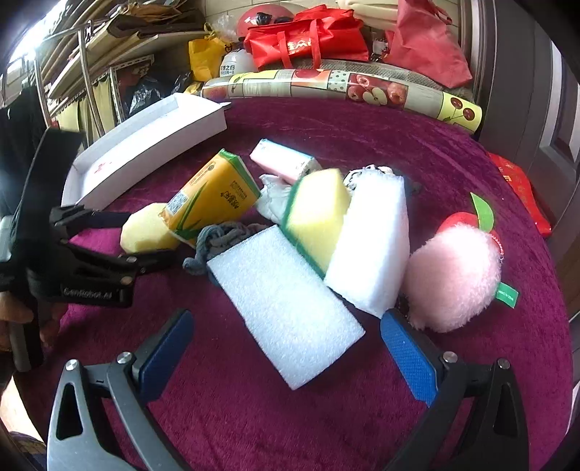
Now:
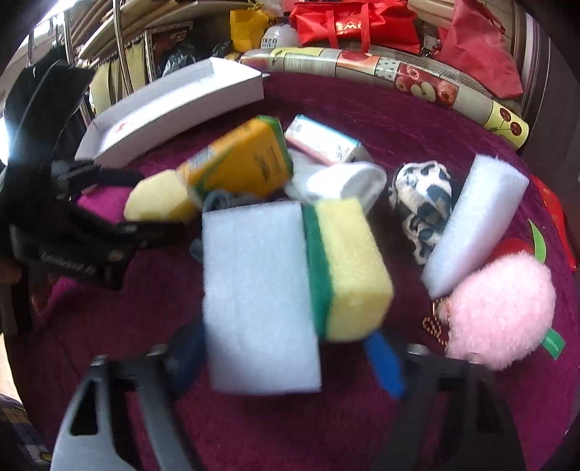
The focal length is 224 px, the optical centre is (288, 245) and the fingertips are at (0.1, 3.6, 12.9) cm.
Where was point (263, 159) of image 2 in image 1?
[228, 193]
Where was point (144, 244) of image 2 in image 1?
[143, 271]
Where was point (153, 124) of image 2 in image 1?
[131, 163]
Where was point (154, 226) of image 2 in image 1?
[149, 255]
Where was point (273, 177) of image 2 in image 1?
[241, 204]
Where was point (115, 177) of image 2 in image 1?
[108, 219]
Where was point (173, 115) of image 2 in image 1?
[148, 153]
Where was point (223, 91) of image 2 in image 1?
[190, 127]
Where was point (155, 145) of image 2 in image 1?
[135, 182]
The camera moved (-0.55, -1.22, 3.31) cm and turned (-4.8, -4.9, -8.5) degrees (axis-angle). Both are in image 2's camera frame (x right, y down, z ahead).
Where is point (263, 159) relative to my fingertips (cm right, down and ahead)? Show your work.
Match in image 1: (228, 193)
Lens distortion: small
Without the rotation = (228, 193) rotated by (4.8, 4.9, 8.5) degrees = (257, 167)
Shift in y = 167 − 159 = 8 px, too small to triangulate
Depth ≈ 13.9 cm
Right of the camera ≈ -1.6 cm
Down from the camera ≈ -5.7 cm
Offset = (right, down, depth) − fingertips = (-1.6, -5.7, 13.9) − (0.1, 3.6, 12.9) = (-1.7, -9.3, 1.0) cm
Between the fingers? no
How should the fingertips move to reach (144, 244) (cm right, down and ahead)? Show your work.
Match in image 1: (143, 271)
Lens distortion: too large to triangulate
Depth ≈ 11.1 cm
Right of the camera ≈ -8.4 cm
Down from the camera ≈ 0.0 cm
Offset = (right, down, depth) − fingertips = (-8.4, 0.0, 11.1) − (0.1, 3.6, 12.9) = (-8.5, -3.6, -1.8) cm
Between the fingers? no
